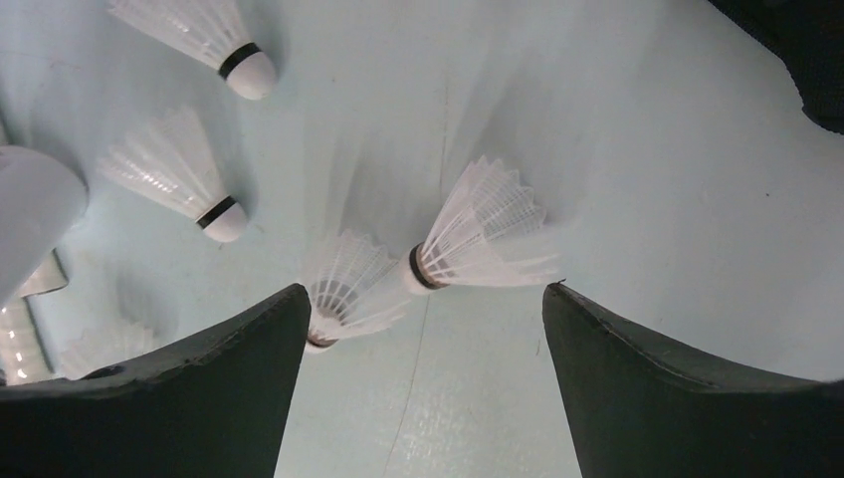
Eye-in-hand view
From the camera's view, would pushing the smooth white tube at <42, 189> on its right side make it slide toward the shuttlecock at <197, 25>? No.
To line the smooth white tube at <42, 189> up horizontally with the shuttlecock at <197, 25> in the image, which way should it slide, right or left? Right.
